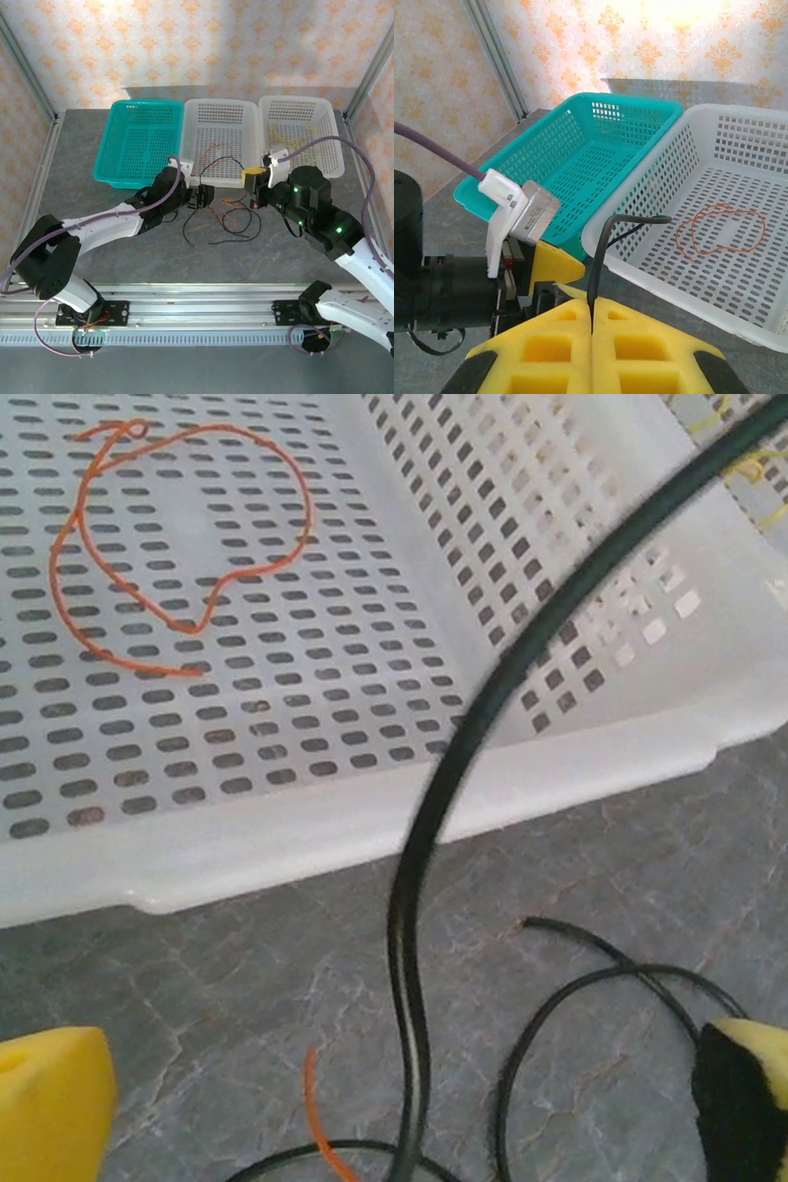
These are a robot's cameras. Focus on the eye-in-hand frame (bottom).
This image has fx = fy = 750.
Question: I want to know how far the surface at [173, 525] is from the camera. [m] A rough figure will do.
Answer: I'd estimate 0.29 metres.

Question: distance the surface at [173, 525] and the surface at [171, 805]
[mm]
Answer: That's roughly 121 millimetres.

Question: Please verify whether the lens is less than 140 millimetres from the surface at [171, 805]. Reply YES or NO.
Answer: NO

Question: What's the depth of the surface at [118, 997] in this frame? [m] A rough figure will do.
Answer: I'd estimate 0.21 metres.

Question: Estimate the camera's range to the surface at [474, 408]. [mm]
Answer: Maybe 302 millimetres.

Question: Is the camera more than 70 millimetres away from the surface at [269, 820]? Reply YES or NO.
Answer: YES

